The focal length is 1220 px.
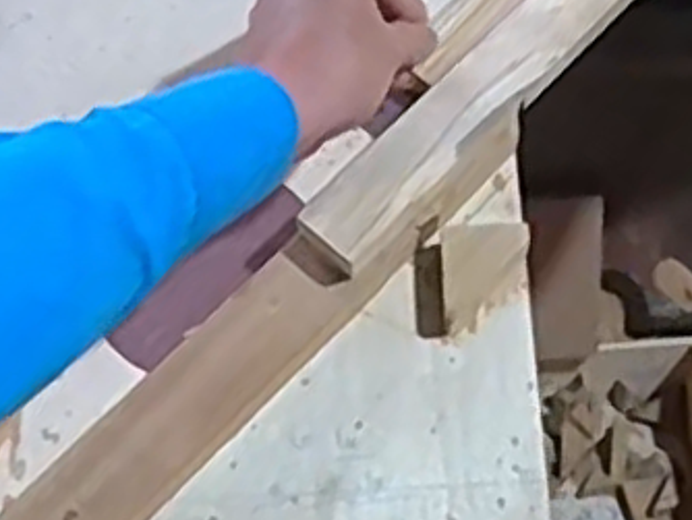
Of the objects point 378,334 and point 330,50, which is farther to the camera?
point 378,334

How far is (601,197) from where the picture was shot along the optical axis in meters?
1.302

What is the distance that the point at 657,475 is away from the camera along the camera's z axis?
1.411 meters

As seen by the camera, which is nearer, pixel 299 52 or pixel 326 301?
pixel 299 52

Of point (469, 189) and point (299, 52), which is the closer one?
point (299, 52)

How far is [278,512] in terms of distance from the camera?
0.592 metres

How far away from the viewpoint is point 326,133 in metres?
0.550

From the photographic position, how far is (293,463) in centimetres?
60.2

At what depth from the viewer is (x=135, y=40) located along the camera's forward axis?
0.698 meters

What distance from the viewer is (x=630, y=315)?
1424 mm

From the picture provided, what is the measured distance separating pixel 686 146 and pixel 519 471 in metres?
0.725

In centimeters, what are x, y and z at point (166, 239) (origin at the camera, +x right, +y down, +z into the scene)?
(-7.0, -0.8, 48.5)

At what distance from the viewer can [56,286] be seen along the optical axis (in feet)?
1.444

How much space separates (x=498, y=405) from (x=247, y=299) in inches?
5.34

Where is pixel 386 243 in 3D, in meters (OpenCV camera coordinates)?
(0.020, -0.008, 0.614)

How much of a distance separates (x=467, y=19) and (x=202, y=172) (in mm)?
236

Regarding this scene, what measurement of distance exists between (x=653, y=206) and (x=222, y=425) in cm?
86.0

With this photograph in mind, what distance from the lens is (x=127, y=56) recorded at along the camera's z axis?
695 millimetres

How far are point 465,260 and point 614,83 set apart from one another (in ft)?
1.679

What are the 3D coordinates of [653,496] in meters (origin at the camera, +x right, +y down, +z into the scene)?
(0.355, 0.272, 1.401)

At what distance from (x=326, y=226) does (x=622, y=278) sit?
0.880 metres
